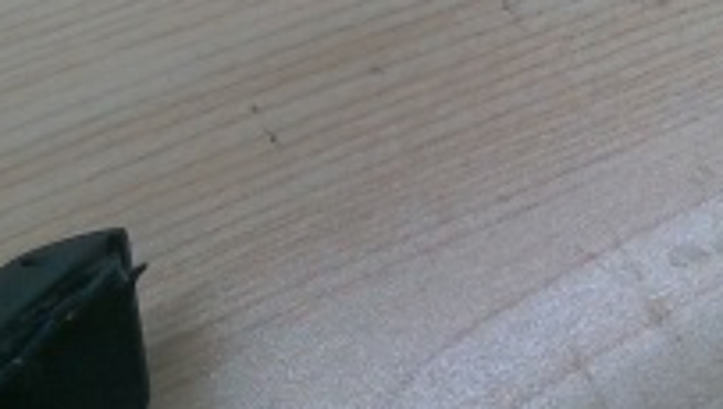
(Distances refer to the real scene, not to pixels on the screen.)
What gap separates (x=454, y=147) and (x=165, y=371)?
5.0cm

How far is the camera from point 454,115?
0.375 ft

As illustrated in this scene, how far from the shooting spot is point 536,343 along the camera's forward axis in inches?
3.83

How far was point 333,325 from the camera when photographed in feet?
0.33

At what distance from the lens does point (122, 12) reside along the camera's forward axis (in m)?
0.13

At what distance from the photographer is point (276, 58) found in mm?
122

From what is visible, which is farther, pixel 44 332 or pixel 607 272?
pixel 607 272

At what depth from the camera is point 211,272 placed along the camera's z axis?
107 mm

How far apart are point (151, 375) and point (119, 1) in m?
0.06

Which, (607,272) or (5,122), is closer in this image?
(607,272)

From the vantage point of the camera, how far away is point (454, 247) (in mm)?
105

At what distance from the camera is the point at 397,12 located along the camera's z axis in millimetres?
124

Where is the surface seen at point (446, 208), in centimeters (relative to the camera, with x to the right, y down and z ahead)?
(1.2, 0.1, 10.7)

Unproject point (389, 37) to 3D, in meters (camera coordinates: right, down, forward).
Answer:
(0.005, -0.026, 0.122)

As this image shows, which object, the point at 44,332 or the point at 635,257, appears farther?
the point at 635,257

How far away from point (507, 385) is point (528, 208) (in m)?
0.03

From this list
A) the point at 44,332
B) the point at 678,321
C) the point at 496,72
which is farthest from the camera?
the point at 496,72

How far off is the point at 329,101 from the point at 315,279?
0.03m

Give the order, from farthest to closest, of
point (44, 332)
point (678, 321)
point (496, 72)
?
point (496, 72) → point (678, 321) → point (44, 332)

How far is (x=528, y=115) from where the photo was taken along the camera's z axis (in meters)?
0.11

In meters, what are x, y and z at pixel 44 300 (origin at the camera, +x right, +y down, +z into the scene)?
(-0.028, 0.009, 0.073)

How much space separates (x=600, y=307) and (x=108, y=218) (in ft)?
0.23

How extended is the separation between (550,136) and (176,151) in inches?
2.15
